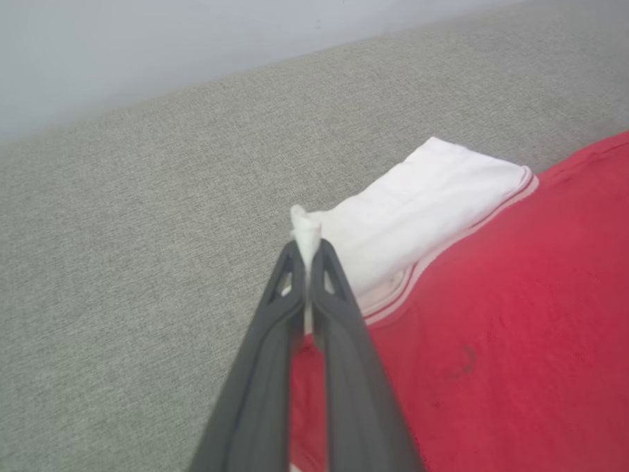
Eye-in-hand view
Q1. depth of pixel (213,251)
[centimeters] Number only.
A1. 21.0

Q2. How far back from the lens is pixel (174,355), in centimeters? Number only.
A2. 18.0

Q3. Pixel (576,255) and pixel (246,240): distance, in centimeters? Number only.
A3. 20.6

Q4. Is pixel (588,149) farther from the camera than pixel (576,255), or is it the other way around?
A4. pixel (588,149)

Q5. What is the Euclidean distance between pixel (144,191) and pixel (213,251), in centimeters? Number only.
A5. 7.3

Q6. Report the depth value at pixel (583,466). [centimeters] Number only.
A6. 15.1

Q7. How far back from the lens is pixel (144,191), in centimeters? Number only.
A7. 23.6

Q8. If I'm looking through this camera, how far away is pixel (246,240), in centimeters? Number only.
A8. 21.4

